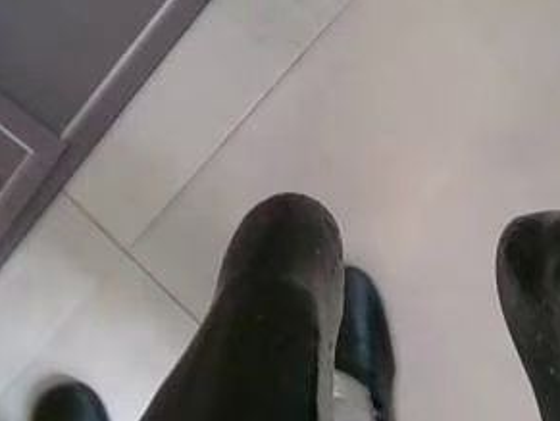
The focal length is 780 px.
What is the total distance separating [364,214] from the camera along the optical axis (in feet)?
2.135

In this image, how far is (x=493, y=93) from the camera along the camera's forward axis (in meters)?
0.631

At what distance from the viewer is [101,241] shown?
0.692 meters

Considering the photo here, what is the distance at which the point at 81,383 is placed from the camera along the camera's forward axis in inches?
27.26

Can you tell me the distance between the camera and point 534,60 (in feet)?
2.053

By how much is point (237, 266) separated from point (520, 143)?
1.916ft

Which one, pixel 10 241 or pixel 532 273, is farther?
pixel 10 241

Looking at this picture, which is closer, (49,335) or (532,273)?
(532,273)

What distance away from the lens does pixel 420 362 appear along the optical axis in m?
0.639

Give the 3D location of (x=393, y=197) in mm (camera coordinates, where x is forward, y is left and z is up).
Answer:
(646, -96, 12)

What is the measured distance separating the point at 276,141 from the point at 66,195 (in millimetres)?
192

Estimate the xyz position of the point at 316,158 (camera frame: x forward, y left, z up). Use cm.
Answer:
(66.0, -3.3, 4.5)

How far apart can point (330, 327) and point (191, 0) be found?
0.629m

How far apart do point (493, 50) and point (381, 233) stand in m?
0.178

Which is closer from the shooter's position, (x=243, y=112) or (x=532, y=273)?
(x=532, y=273)

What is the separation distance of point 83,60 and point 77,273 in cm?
18.8

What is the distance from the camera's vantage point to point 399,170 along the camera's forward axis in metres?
0.646

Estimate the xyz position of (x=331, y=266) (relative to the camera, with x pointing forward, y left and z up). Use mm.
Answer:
(93, -6, -7)

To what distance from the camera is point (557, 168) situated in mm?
620

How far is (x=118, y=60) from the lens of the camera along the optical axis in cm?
68.9

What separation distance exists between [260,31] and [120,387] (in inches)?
13.04
